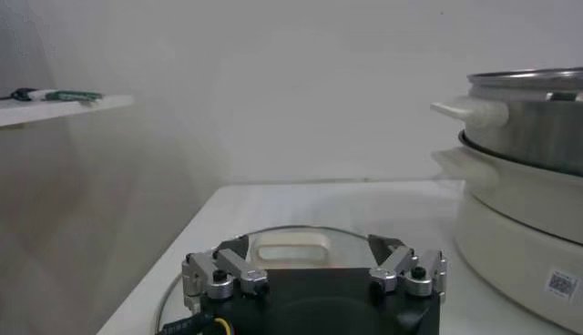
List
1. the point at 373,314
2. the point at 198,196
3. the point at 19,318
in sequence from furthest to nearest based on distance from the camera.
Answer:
the point at 19,318 → the point at 198,196 → the point at 373,314

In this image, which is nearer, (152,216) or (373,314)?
(373,314)

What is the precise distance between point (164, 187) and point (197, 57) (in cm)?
30.8

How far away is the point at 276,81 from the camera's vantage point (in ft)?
2.01

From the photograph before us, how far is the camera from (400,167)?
2.123 ft

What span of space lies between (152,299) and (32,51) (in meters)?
0.64

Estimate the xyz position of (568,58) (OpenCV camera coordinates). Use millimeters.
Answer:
(511, -209, 550)

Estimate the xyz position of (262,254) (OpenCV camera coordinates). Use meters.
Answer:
(-0.032, 0.091, 0.334)

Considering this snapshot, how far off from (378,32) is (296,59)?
163 mm

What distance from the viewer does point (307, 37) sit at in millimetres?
580

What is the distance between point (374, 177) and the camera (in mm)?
659

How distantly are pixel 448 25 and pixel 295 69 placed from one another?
0.29 m

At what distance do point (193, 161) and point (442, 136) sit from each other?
0.54m

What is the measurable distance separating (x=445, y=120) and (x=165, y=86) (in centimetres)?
58.8

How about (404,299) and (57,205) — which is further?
(57,205)

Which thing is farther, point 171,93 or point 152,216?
point 152,216

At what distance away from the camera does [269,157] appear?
66.7 cm

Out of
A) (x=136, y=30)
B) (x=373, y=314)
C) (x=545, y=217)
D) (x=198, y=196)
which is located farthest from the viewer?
(x=198, y=196)

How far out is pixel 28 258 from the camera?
0.81 meters

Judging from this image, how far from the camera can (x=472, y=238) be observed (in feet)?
1.09

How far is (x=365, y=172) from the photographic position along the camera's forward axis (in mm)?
658

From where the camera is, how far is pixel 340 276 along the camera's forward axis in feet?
0.53

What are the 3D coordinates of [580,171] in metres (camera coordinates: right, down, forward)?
(0.215, -0.001, 0.221)
